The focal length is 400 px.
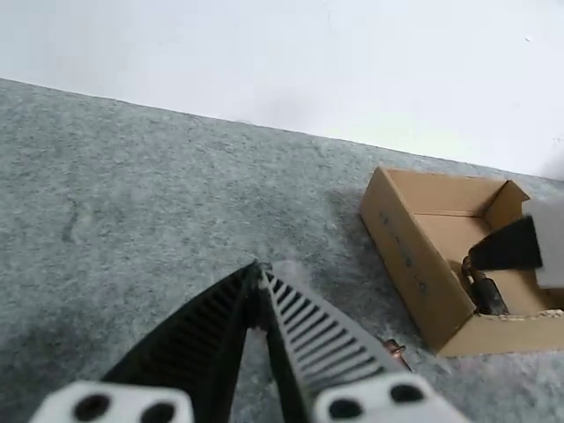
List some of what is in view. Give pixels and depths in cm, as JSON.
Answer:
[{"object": "box", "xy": [415, 256], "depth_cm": 27.8}]

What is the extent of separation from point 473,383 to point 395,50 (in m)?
0.328

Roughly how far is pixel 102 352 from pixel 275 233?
151 mm

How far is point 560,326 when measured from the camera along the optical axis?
0.836ft

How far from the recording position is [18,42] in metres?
0.393

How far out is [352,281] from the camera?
0.293m

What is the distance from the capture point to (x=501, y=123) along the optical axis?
48.2cm

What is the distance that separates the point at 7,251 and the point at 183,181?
0.458 feet

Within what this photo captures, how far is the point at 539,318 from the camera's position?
9.44 inches

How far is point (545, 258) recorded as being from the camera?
0.564ft

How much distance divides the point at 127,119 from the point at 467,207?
1.154 feet

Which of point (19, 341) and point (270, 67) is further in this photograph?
point (270, 67)

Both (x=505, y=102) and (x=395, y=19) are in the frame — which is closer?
(x=395, y=19)

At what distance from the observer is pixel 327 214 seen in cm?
35.4

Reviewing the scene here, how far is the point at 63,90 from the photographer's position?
42.3 cm

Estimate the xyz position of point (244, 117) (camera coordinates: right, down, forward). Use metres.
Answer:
(-0.043, -0.109, 0.457)

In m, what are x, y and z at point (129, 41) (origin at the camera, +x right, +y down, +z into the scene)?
(-0.152, -0.171, 0.399)
